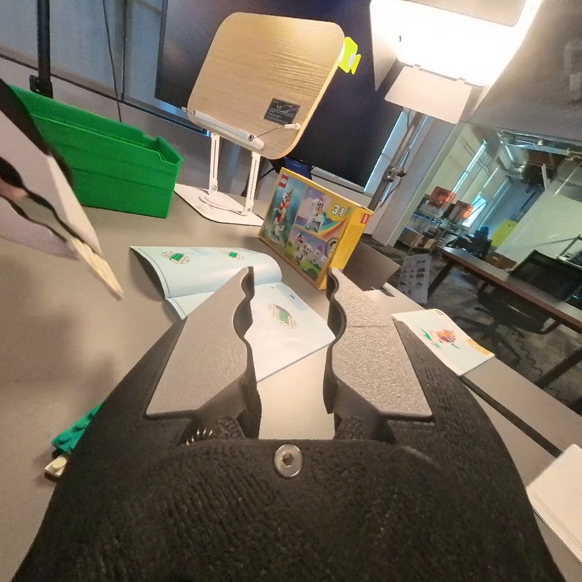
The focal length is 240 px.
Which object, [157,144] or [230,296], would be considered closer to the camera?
[230,296]

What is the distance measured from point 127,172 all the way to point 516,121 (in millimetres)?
5492

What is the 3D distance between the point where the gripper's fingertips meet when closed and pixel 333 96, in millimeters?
1895

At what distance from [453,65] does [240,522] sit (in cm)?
76.5

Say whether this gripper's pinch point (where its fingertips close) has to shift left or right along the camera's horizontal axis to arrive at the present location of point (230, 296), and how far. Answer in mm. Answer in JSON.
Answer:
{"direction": "left", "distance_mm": 26}

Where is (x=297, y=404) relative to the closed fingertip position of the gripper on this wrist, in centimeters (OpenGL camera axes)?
(0.6, -10.8, -5.1)

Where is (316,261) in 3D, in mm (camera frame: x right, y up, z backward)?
(42, 49, -401)

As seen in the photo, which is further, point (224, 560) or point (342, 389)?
point (342, 389)

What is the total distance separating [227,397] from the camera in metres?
0.068

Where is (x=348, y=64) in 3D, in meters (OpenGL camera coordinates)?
(0.348, 1.363, -1.471)

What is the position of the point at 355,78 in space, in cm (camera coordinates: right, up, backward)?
(41.3, 136.9, -157.3)

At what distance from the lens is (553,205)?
14.864ft

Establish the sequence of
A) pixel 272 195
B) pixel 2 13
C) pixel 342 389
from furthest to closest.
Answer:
pixel 2 13
pixel 272 195
pixel 342 389

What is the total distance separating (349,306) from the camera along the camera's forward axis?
0.330 feet

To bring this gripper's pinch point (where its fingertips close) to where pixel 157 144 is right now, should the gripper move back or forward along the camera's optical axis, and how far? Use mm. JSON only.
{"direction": "forward", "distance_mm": 354}

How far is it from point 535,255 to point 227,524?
3.359 meters

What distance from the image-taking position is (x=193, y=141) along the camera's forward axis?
2.536 metres

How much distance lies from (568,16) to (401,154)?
417.4 centimetres

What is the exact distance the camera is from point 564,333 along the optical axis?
13.646ft

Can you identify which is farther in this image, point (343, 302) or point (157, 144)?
point (157, 144)

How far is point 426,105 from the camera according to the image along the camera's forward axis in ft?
1.847

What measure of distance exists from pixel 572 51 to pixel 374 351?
4924 millimetres

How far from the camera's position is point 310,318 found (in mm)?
321

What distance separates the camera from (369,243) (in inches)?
191.21

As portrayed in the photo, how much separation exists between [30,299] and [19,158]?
10.9 cm

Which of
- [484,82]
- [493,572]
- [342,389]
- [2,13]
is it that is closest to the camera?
[493,572]

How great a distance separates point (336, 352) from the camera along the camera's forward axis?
8.0 centimetres
